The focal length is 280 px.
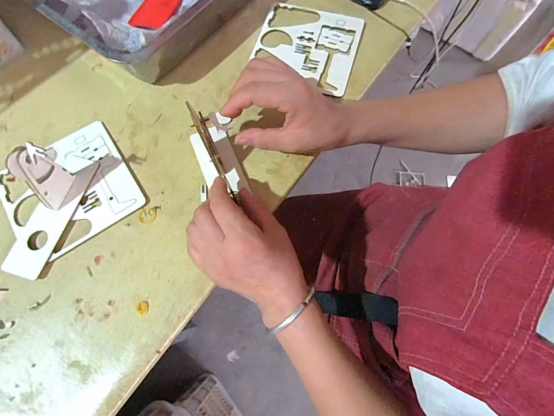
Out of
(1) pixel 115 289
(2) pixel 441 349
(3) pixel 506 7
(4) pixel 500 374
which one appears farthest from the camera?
(3) pixel 506 7

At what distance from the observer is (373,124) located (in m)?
0.31

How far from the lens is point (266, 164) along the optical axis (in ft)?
1.16

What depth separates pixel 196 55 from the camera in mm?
413

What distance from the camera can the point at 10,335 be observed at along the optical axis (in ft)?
0.96

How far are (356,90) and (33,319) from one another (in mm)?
467

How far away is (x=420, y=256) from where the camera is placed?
268 millimetres

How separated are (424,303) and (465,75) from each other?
156.0 centimetres

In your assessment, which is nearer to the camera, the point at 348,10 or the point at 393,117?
the point at 393,117

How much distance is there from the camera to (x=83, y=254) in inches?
12.53

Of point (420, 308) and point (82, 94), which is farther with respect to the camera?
point (82, 94)

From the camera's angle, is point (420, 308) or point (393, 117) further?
point (393, 117)

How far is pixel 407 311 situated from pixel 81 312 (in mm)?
324

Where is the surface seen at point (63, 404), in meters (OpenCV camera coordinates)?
(-0.203, 0.187, 0.270)

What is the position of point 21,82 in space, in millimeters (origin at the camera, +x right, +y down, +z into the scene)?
(-363, -177, 402)

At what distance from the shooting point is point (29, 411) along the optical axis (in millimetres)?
270

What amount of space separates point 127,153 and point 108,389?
260mm

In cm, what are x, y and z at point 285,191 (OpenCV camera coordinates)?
(1.0, -2.0, 33.7)

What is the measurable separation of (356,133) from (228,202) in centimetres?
16.3

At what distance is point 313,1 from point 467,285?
1.475 ft

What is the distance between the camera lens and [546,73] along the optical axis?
0.929 feet

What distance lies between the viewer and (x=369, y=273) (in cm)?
38.6

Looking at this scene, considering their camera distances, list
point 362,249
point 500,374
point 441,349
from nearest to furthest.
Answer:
point 500,374
point 441,349
point 362,249
